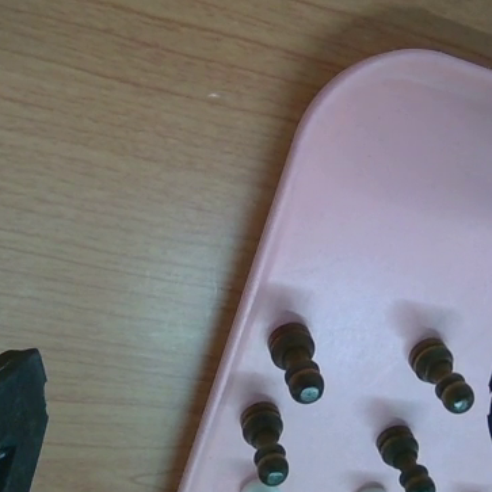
1. Is my end effector aligned on the small dark brown pawn near (430, 359) inside 5 cm? Write 1 for yes and 0 for no.
0
2. How far must the jaws travel forward to reach the level of the small dark brown pawn near (430, 359) (centimeters)? No need to be exact.
8
